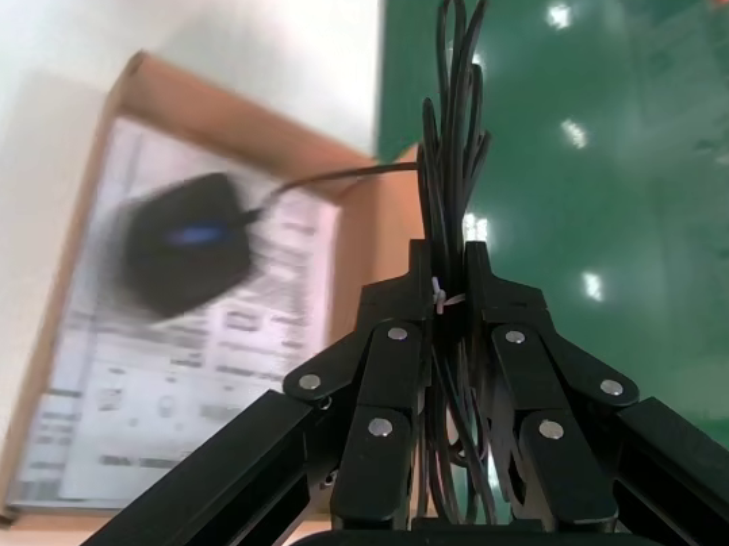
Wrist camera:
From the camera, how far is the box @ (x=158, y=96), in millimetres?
340 mm.
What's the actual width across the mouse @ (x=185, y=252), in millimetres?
82 mm.
